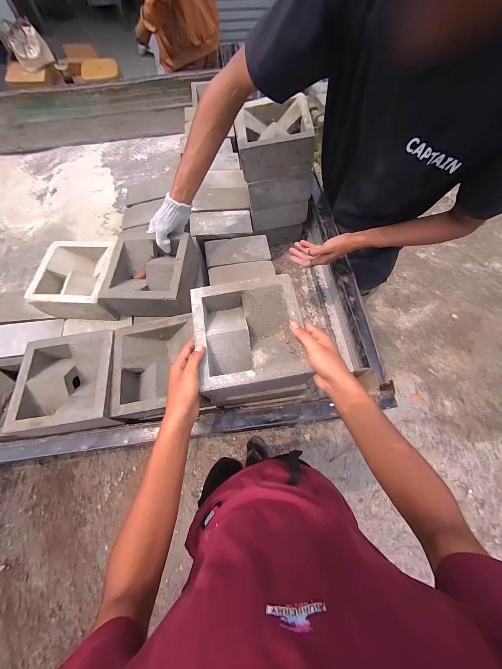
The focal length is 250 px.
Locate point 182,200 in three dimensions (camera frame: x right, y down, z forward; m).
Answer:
(-0.167, -0.327, 0.599)

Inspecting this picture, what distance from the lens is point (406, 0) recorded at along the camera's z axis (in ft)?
1.121

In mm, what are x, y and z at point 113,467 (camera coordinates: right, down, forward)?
(-741, 718, 1328)

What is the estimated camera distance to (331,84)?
1.562 ft

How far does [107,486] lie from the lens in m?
1.298

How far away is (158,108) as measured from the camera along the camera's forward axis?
1180mm

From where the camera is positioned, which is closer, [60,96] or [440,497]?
[440,497]

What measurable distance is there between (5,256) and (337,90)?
130.1 cm

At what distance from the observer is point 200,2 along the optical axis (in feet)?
4.015

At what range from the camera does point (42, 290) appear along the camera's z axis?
0.655m

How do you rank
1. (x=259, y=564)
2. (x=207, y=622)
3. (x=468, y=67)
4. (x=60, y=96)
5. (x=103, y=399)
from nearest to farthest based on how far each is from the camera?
(x=207, y=622)
(x=259, y=564)
(x=468, y=67)
(x=103, y=399)
(x=60, y=96)

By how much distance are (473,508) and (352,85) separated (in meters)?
1.797

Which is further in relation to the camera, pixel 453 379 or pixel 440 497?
pixel 453 379

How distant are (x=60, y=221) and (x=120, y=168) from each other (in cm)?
38.3

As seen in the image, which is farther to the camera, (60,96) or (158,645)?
(60,96)

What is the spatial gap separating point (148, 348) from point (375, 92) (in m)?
0.668

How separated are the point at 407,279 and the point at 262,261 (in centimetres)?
151.2

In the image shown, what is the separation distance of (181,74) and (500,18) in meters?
1.276

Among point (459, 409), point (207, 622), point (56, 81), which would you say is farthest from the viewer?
point (56, 81)

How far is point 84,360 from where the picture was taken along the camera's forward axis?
56.0 centimetres

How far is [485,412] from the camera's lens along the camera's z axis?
1.386 metres

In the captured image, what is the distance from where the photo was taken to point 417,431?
4.561ft

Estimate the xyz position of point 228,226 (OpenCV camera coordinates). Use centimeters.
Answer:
(-7.4, -35.0, 79.5)
